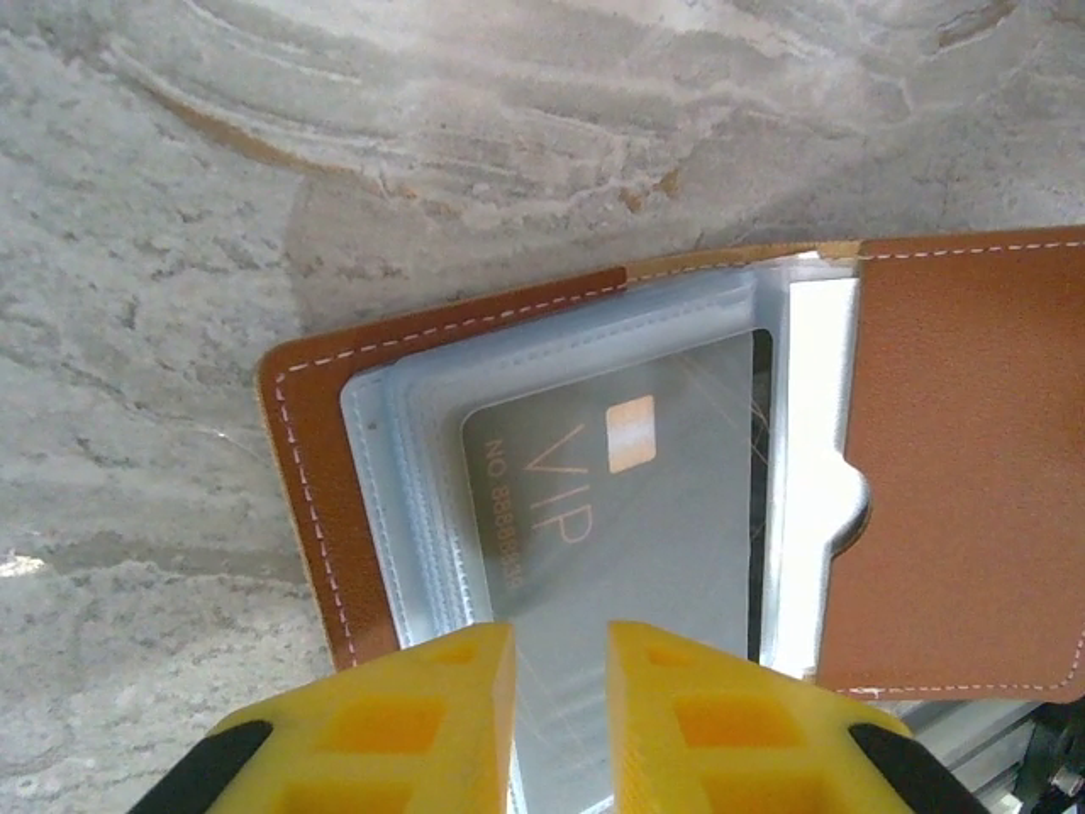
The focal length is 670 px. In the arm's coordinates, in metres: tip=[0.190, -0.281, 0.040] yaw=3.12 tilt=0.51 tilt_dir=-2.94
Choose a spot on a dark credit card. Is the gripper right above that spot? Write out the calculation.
Dark credit card: at (626, 509)
Going straight down, the gripper lands at: (526, 616)
Gap right in the image ≈ 0.018 m
Gap up in the image ≈ 0.014 m
Image right, in the arm's axes = (cos(yaw), sin(yaw)) = (cos(3.12), sin(3.12)) = (-1.000, 0.022)
Image up, in the arm's axes = (-sin(yaw), cos(yaw)) = (-0.022, -1.000)
Move = gap right × image right + gap up × image up = 0.018 × (-1.000, 0.022) + 0.014 × (-0.022, -1.000) = (-0.018, -0.014) m
Goal = tip + move = (0.190, -0.281) + (-0.018, -0.014) = (0.172, -0.295) m
Distance to move = √((-0.018)² + (-0.014)²) = 0.023 m
Lined up (within 0.02 m)? 0.023 ≥ 0.02, so no
